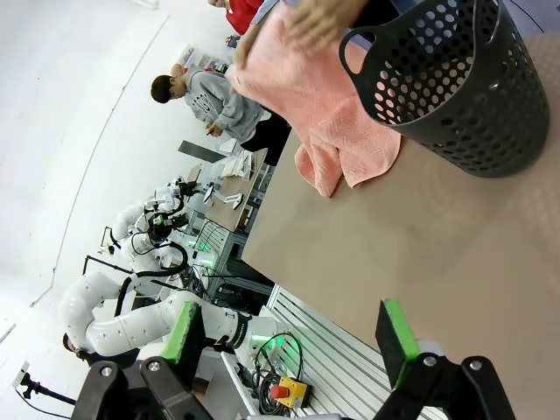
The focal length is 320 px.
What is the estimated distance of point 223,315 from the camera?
0.968 metres

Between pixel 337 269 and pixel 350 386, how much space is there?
0.295 metres

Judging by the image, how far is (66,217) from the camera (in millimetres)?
3322

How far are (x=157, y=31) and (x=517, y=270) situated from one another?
175.02 inches

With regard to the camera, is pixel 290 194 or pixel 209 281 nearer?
pixel 290 194

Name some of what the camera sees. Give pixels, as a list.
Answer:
- towel (329, 114)

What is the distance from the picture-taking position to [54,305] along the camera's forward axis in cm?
330.5

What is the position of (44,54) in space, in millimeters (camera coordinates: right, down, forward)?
(-3099, -2085, 2848)

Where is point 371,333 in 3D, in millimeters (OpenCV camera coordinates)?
(153, 204, 503)

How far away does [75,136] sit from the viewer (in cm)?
324.4

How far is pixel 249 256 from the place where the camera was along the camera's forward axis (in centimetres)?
113.6

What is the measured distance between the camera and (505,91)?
0.249 metres

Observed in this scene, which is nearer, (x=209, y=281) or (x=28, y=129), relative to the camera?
(x=209, y=281)

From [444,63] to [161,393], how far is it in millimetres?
550

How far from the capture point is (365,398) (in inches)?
23.88

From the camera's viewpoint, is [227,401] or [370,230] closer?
[370,230]

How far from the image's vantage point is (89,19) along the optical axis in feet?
9.897

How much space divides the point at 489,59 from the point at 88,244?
424.1cm
